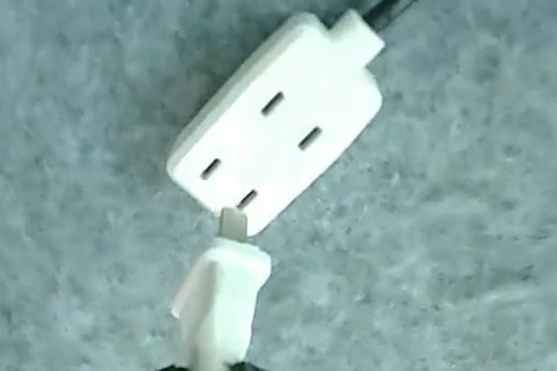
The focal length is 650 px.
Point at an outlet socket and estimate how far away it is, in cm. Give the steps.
Position in the image: (277, 133)
Opposite edges: (200, 201), (371, 29)
Apparent size = √((371 − 200)² + (201 − 29)²) = 243 px
Real size ≈ 5.6 cm
Distance from the camera = focal length × real size ÷ apparent size = 650 × 5.6 ÷ 243 = 15.0 cm
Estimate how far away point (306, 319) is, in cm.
19.8
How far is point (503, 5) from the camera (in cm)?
15.3
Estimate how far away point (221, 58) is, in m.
0.16
